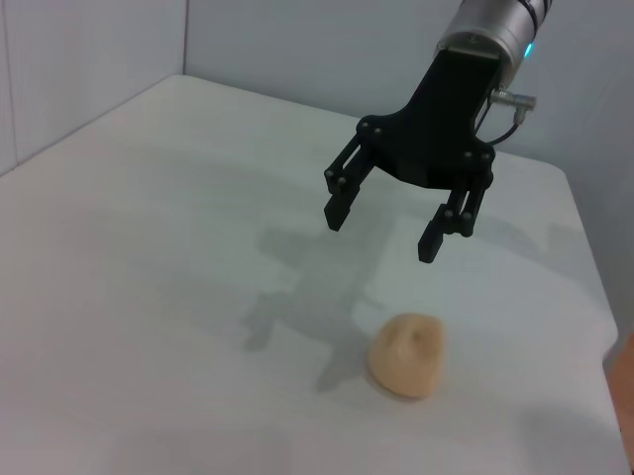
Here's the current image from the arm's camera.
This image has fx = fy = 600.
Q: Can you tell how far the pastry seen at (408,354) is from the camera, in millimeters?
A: 417mm.
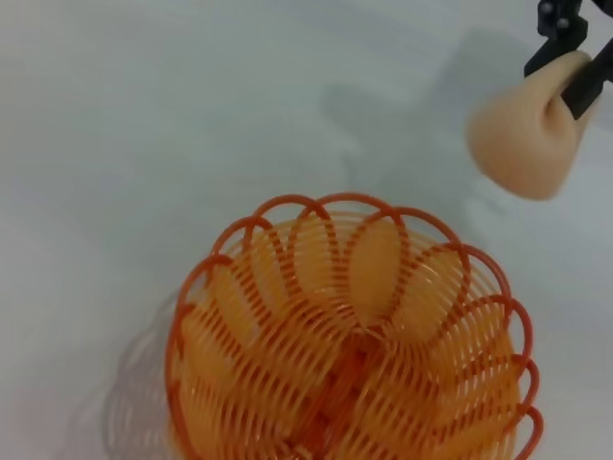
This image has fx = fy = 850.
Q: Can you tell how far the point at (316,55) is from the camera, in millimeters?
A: 572mm.
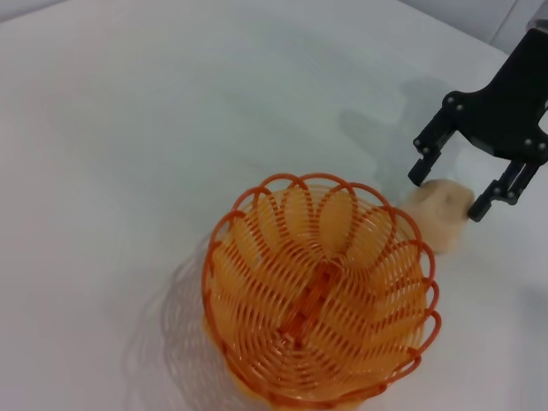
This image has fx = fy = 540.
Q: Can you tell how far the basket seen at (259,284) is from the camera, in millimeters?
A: 336mm.
